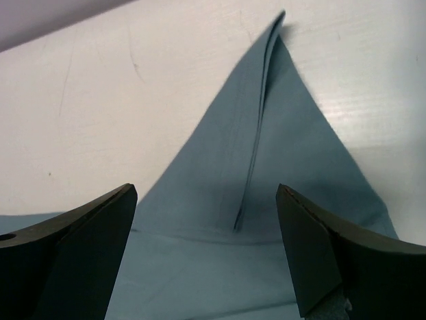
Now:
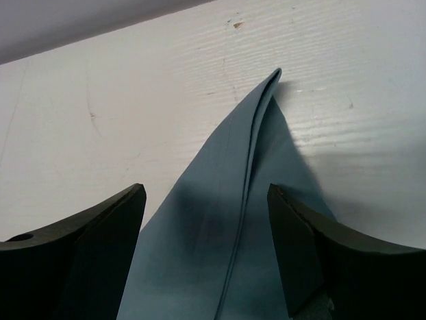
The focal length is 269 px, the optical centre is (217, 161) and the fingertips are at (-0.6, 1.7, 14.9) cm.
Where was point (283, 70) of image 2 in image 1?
[286, 13]
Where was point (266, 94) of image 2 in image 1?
[272, 37]
